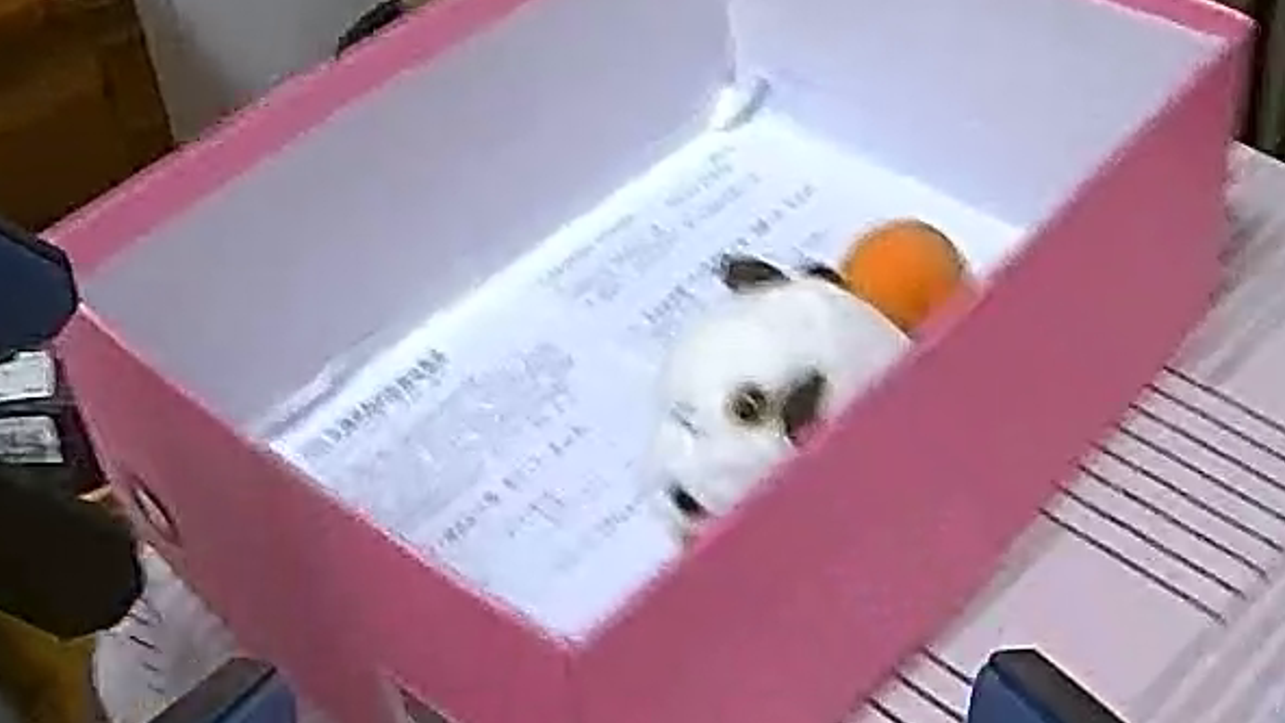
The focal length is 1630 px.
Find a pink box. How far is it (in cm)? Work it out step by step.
Location: (367, 344)
Edge pixels: (424, 8), (986, 575)
Size in the image = sqrt((986 - 424)**2 + (575 - 8)**2) = 798 px
Actual size ~ 23.4 cm
Depth = focal length * actual size / size in the image = 1630 * 23.4 / 798 = 47.8 cm
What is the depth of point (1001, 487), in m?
0.415
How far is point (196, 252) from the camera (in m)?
0.445
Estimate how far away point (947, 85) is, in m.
0.533
